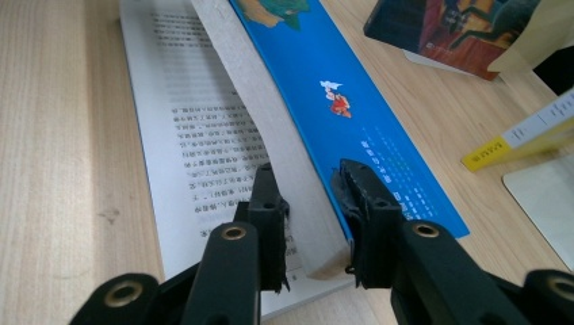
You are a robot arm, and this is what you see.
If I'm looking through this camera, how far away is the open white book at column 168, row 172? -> 0.168 metres.
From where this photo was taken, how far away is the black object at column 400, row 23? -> 0.304 metres.
